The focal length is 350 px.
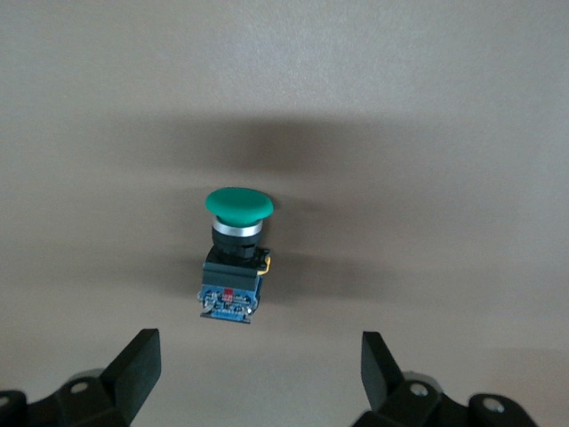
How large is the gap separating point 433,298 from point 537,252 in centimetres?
7.0

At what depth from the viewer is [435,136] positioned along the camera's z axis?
0.198 metres

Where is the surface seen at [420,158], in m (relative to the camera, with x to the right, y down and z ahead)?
(0.079, -0.033, 0.202)

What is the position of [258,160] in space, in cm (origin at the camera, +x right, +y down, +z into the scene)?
(-1.7, -3.3, 20.8)

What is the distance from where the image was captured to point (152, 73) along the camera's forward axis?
0.195 metres

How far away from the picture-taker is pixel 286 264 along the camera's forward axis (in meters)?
0.230

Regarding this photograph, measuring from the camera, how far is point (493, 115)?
192mm

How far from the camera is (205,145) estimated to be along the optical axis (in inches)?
8.13

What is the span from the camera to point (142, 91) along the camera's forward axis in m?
0.198

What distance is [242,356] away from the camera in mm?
255

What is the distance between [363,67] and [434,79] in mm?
40

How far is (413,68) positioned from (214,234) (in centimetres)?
14.4

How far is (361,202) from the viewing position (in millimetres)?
213

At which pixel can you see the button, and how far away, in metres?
(233, 253), 0.199 metres

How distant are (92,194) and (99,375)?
0.458ft

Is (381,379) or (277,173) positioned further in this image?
(277,173)

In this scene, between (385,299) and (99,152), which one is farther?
(385,299)

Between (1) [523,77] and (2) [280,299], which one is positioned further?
(2) [280,299]
